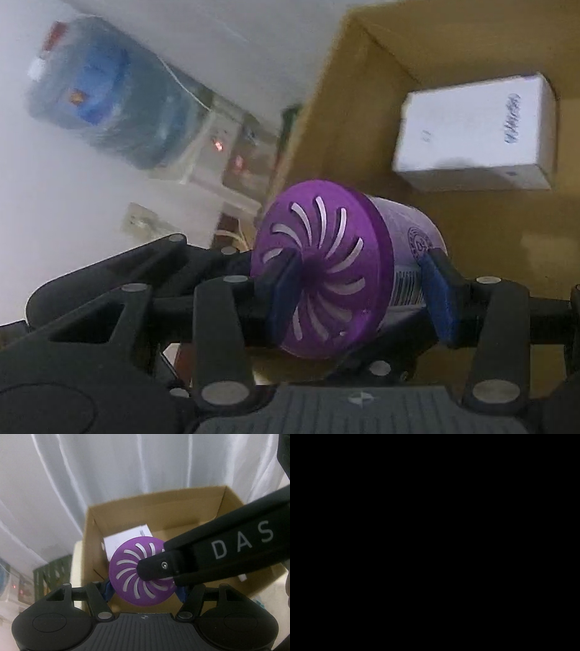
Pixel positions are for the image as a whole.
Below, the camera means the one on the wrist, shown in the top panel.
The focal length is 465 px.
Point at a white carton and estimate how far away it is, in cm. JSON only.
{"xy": [477, 141], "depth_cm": 27.6}
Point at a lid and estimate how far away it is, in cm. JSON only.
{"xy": [339, 265], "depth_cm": 13.3}
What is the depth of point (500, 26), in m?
0.248
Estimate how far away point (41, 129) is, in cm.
89.0
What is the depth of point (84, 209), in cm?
100.9
